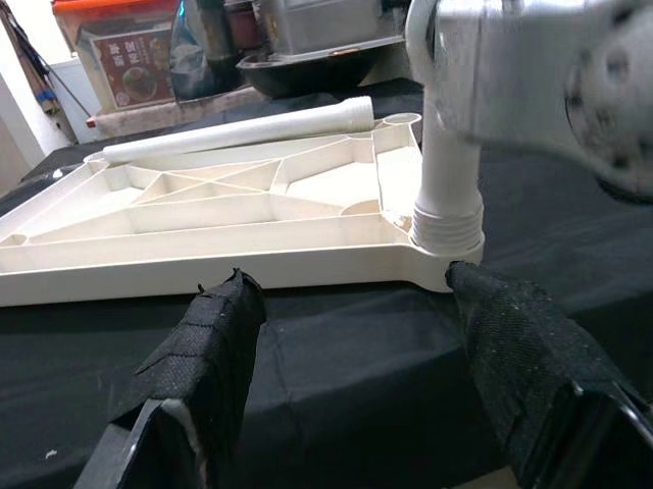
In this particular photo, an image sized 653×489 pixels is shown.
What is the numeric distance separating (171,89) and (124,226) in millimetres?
833

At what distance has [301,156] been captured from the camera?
485 millimetres

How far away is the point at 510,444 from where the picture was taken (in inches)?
2.91

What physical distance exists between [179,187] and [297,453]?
365 mm

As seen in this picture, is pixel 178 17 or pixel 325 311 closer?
pixel 325 311

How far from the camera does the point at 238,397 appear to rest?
0.081 m

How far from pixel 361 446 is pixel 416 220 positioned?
0.461 feet

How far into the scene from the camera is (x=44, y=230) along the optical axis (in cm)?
43.3

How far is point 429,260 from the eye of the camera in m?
0.268

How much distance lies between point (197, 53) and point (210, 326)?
3.899 ft

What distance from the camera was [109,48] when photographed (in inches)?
41.38

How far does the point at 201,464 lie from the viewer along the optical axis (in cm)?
6.6

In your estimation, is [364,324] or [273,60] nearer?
[364,324]

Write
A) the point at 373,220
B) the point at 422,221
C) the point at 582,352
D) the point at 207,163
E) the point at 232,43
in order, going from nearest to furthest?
1. the point at 582,352
2. the point at 422,221
3. the point at 373,220
4. the point at 207,163
5. the point at 232,43

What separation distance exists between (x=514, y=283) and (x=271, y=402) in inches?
7.12

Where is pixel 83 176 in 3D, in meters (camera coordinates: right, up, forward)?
(-0.330, 0.090, 0.553)

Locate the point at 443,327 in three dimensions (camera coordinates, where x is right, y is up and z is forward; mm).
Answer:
(71, -53, 262)

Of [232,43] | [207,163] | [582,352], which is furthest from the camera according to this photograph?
[232,43]

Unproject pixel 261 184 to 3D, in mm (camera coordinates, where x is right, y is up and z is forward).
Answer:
(-77, 66, 467)

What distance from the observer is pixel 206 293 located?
0.289 ft

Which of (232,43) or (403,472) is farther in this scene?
(232,43)

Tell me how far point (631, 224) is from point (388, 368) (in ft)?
0.786

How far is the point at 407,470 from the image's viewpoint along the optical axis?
0.850ft
